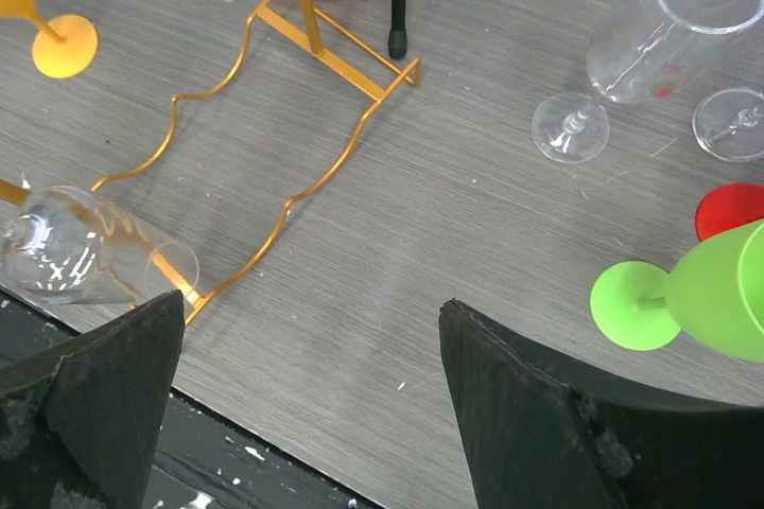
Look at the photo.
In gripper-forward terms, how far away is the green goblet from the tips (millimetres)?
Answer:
approx. 62 millimeters
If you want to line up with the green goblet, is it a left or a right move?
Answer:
right
